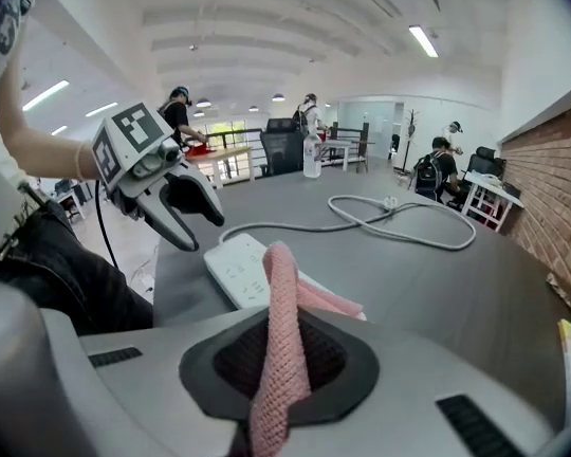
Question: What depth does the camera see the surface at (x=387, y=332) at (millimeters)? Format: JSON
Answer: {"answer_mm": 53}

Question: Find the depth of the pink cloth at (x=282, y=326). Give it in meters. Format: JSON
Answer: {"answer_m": 0.076}

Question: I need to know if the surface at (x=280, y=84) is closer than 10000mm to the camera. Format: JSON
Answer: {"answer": true}

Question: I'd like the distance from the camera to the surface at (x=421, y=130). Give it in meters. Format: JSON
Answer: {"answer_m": 3.079}

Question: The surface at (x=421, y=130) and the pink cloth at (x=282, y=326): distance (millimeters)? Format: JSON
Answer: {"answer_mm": 5466}

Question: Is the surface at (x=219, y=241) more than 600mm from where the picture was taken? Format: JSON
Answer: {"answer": false}

